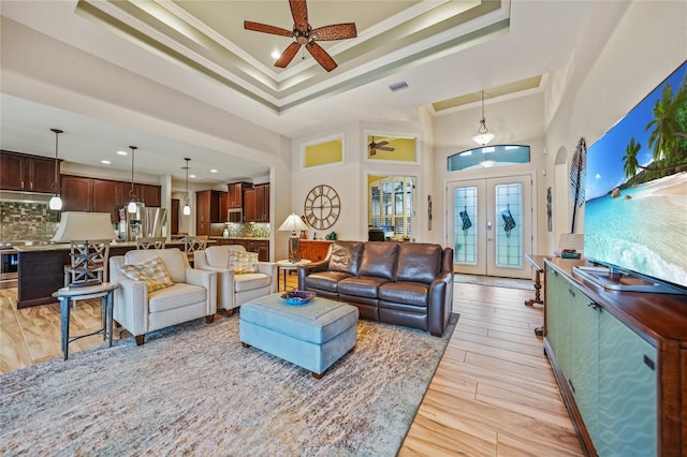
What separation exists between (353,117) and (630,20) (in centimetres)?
391

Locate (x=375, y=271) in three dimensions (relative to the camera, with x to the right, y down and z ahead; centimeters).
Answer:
(42, 58, 364)

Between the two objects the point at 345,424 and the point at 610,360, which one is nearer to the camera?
the point at 610,360

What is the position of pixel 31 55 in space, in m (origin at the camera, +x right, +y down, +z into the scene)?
(-3.40, -1.89, 2.96)

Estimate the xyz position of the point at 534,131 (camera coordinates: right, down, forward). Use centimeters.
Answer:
(400, -204, 570)

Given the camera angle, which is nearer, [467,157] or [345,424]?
[345,424]

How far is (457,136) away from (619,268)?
18.4 ft

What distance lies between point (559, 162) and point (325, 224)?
14.5 feet

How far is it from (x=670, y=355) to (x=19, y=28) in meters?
5.44

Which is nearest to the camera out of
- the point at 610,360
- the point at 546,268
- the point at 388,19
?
the point at 610,360

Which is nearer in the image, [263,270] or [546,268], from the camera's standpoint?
[546,268]

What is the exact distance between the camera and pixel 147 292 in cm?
272

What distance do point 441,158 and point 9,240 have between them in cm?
928

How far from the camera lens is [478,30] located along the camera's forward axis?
315 cm

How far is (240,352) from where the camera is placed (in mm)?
2486

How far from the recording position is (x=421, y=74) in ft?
12.5

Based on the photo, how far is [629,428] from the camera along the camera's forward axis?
3.14 ft

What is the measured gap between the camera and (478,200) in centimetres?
632

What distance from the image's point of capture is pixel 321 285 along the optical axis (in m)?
3.58

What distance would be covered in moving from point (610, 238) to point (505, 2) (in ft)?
9.00

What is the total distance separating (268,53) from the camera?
13.6 ft

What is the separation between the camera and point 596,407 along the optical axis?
1227 millimetres

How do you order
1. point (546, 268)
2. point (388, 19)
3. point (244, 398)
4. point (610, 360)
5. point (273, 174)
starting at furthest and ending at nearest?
point (273, 174) → point (388, 19) → point (546, 268) → point (244, 398) → point (610, 360)
